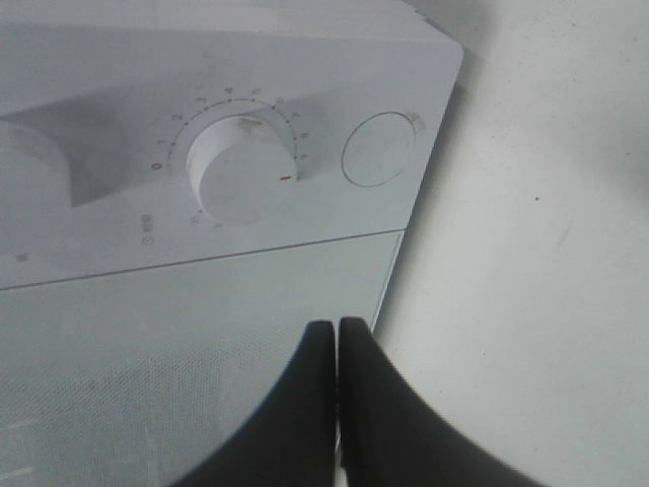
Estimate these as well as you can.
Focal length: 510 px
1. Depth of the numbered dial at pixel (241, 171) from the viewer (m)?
I'd say 0.173 m.
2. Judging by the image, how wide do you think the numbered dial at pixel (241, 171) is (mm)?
Something like 34 mm.
